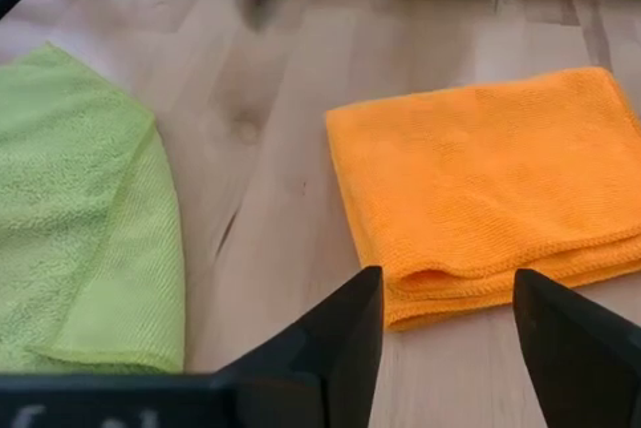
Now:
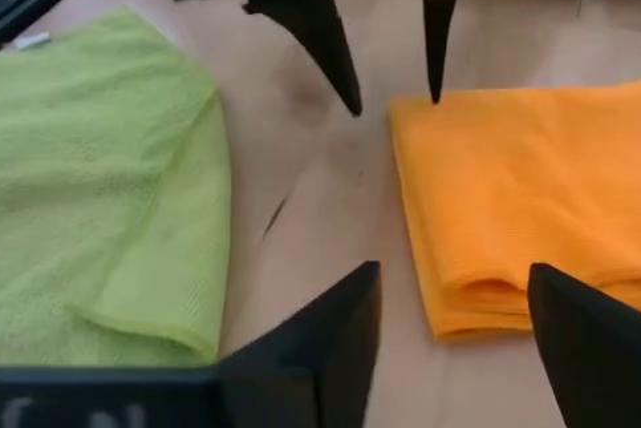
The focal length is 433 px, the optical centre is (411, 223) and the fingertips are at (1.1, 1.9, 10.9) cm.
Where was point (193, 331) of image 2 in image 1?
[158, 354]
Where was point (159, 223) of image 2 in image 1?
[112, 256]
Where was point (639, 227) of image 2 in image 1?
[556, 207]
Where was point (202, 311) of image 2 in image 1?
[165, 334]
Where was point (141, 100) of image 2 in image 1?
[78, 137]
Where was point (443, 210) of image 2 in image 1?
[382, 211]
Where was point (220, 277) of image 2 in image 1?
[180, 299]
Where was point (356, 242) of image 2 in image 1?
[305, 248]
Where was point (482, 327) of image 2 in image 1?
[426, 313]
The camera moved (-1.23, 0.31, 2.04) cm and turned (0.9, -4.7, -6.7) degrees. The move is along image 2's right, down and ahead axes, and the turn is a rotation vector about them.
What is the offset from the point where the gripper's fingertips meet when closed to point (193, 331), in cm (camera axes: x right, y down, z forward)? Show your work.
Same point in image 1: (158, 354)
Lens distortion: small
With the camera's turn undone = (158, 354) rotated by (-0.9, 4.7, 6.7) degrees = (189, 328)
Parallax in x = 189 - 193 = -4 px, too small to triangulate
Estimated depth: about 16.9 cm
Right of the camera = (x - centre x) * depth / focal length = (193 - 411) * 16.9 / 433 = -8.5 cm
Down from the camera = (y - centre y) * depth / focal length = (331 - 223) * 16.9 / 433 = 4.2 cm
Offset = (right, down, depth) - fingertips = (-8.5, 4.2, 16.9) - (1.1, 1.9, 10.9) = (-9.6, 2.3, 6.0) cm
Between the fingers? no
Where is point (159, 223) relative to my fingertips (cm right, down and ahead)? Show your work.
Same point in image 1: (112, 256)
Lens distortion: small
With the camera's turn undone = (112, 256) rotated by (-0.9, 4.7, 6.7) degrees = (159, 230)
Parallax in y = 230 - 223 = 7 px, too small to triangulate
Estimated depth: about 20.4 cm
Right of the camera = (x - centre x) * depth / focal length = (159 - 411) * 20.4 / 433 = -11.9 cm
Down from the camera = (y - centre y) * depth / focal length = (223 - 223) * 20.4 / 433 = 0.0 cm
Offset = (right, down, depth) - fingertips = (-11.9, 0.0, 20.4) - (1.1, 1.9, 10.9) = (-13.0, -1.9, 9.5) cm
Between the fingers? no
